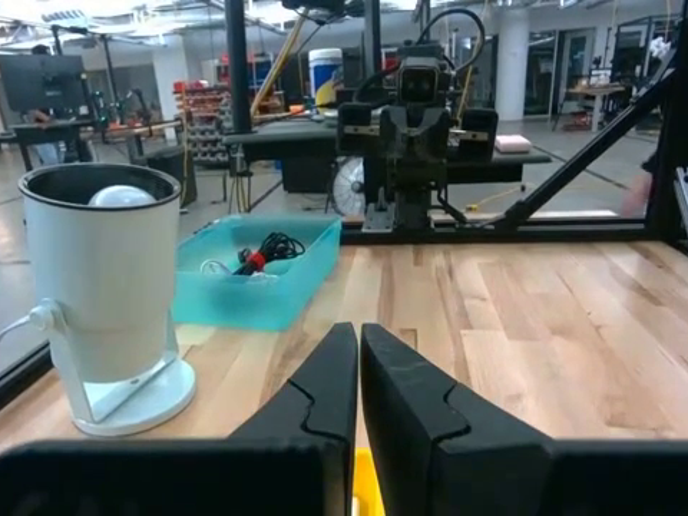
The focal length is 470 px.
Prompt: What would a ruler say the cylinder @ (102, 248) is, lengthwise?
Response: approx. 162 millimeters

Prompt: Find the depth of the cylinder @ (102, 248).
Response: approx. 314 millimeters

